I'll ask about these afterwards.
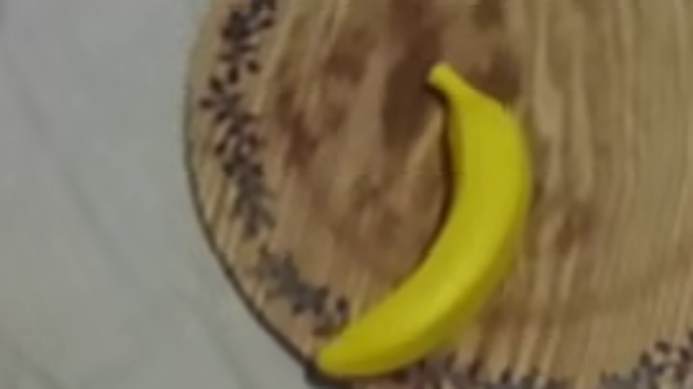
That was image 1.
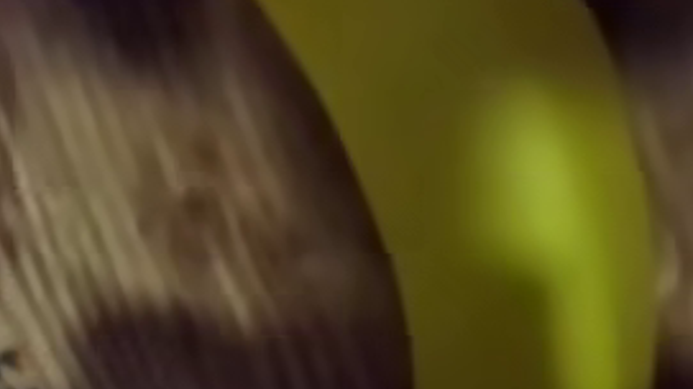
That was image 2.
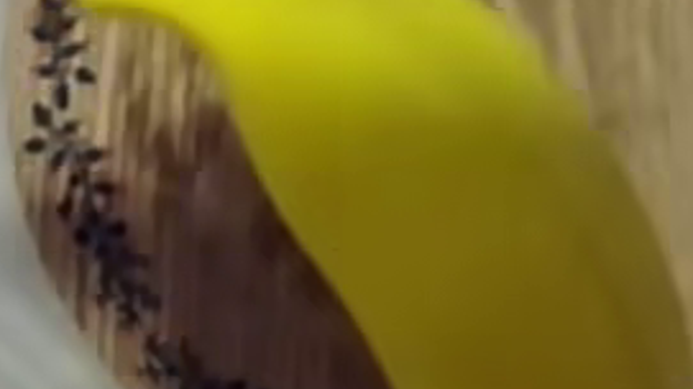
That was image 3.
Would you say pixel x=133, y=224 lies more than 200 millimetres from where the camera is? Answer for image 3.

yes

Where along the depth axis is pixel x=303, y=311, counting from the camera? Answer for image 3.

326 millimetres

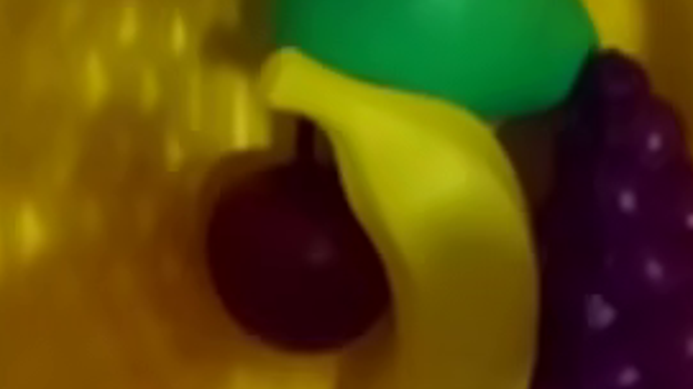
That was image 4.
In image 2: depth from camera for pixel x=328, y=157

148 millimetres

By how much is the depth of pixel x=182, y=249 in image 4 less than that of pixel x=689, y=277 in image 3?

53 millimetres

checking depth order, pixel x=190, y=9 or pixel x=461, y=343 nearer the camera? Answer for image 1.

pixel x=461, y=343

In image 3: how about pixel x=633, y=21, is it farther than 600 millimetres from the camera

no

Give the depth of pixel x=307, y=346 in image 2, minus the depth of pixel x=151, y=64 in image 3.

-162 millimetres

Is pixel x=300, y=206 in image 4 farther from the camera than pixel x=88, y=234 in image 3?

no

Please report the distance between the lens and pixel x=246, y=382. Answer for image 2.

171 millimetres

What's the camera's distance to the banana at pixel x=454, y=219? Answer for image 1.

440 millimetres

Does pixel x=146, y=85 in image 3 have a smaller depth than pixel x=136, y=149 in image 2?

no

